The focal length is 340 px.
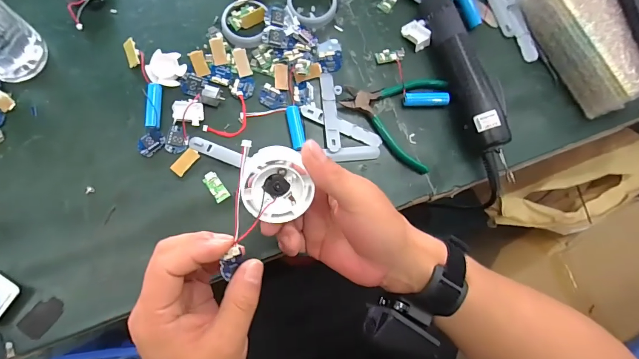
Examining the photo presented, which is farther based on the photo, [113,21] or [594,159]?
[594,159]

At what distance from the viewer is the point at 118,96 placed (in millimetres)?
359

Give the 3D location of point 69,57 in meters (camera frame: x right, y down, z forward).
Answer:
(-0.279, -0.136, 0.359)

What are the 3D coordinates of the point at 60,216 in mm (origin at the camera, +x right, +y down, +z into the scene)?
(-261, 37, 324)

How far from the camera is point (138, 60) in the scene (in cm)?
35.9

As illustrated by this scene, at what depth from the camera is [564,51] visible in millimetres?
404

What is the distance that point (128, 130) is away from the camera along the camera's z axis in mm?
352

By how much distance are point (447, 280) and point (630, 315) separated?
0.731m

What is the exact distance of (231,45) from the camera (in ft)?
1.262

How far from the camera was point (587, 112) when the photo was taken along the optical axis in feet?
1.351

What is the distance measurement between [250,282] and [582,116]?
422mm

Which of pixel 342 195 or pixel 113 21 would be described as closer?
pixel 342 195

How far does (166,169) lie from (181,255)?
0.526 ft

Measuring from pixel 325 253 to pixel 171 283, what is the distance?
14.0 cm

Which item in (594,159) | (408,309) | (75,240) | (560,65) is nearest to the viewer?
(408,309)

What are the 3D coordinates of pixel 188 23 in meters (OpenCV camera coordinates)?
(-0.154, -0.182, 0.386)

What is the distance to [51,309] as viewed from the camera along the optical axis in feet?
1.015

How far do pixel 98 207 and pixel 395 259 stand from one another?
0.294 meters

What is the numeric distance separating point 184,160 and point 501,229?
708 mm

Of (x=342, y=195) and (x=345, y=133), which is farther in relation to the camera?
(x=345, y=133)

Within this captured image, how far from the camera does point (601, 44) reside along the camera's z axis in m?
0.381

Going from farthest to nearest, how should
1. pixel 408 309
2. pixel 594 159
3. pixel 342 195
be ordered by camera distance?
pixel 594 159 > pixel 408 309 > pixel 342 195

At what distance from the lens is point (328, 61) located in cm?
39.2
